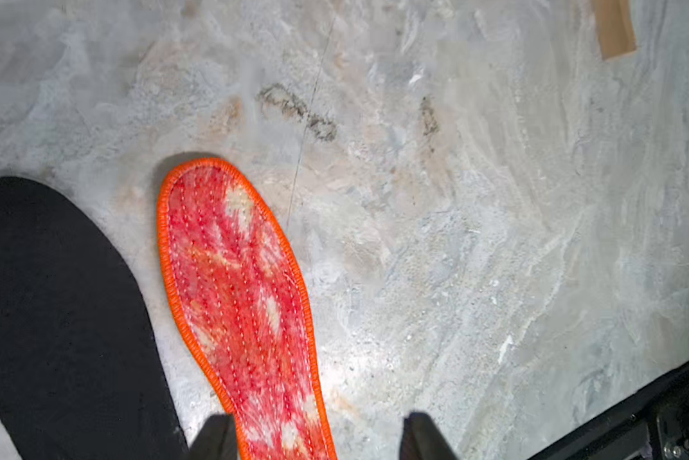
Am I to the right of the black insole @ 51,329, meaning I should slide left? (yes/no) -> Yes
Is the red mottled insole @ 235,288 less than 7 cm away from the gripper tips or not? (yes/no) -> No
gripper pushed 20 cm where it points... still short of the black insole @ 51,329? (yes/no) -> No
